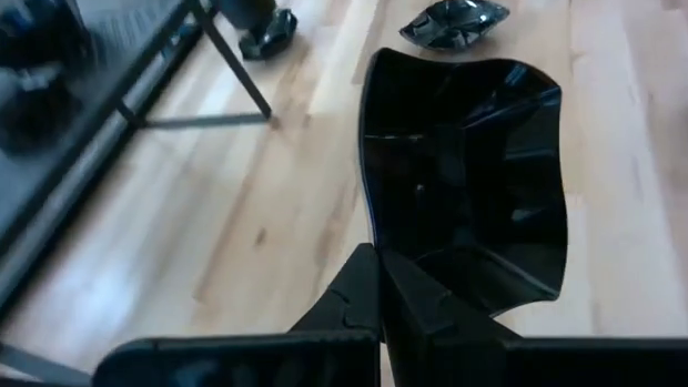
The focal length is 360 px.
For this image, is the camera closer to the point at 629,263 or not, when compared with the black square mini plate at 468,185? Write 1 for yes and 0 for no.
0
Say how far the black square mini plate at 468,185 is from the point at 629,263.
It's about 16.1 centimetres.
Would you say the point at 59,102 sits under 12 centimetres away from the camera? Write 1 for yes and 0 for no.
0
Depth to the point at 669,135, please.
About 25.8 centimetres.
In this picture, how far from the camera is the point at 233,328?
29.0 centimetres from the camera.
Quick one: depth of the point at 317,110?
Its depth is about 40.6 centimetres.
